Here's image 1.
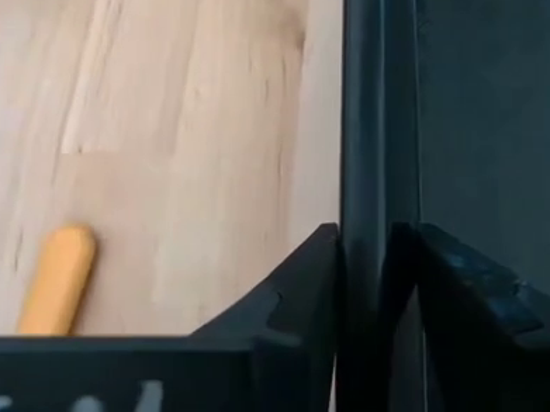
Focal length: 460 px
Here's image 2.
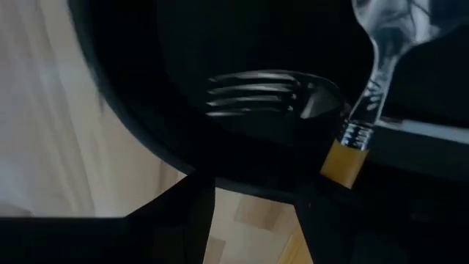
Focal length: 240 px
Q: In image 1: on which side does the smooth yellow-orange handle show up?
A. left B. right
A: A.
